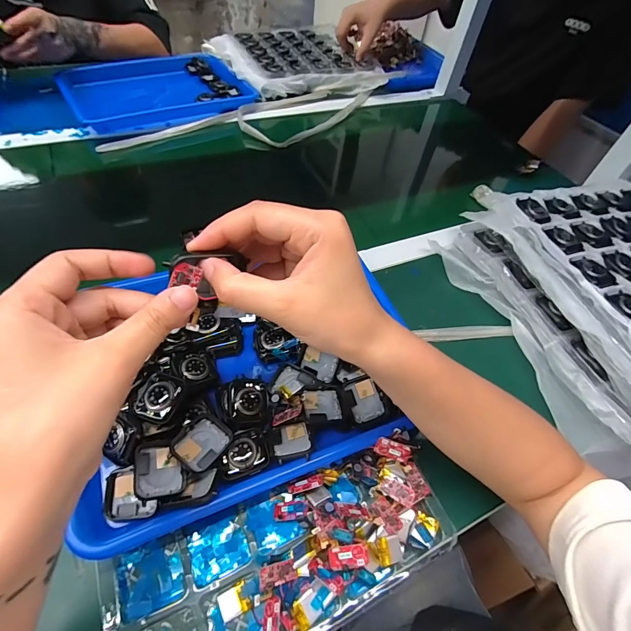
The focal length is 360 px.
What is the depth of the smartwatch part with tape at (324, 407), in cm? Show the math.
Opposite edges: (303, 407), (341, 407)
Real size ≈ 3.5 cm
Size in the image = 341 - 303 = 38 px
Depth = focal length * real size / size in the image = 360 * 3.5 / 38 = 33.2 cm
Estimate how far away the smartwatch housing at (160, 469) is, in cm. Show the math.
Opposite edges: (159, 446), (159, 498)
Real size ≈ 4.1 cm
Size in the image = 498 - 446 = 52 px
Depth = focal length * real size / size in the image = 360 * 4.1 / 52 = 28.4 cm
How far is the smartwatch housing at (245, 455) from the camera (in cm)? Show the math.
Opposite edges: (245, 430), (245, 478)
Real size ≈ 3.9 cm
Size in the image = 478 - 430 = 48 px
Depth = focal length * real size / size in the image = 360 * 3.9 / 48 = 29.2 cm
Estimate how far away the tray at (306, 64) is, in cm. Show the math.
Opposite edges: (203, 44), (388, 80)
Real size ≈ 42.3 cm
Size in the image = sqrt((388 - 203)^2 + (80 - 44)^2) = 188 px
Depth = focal length * real size / size in the image = 360 * 42.3 / 188 = 81.0 cm
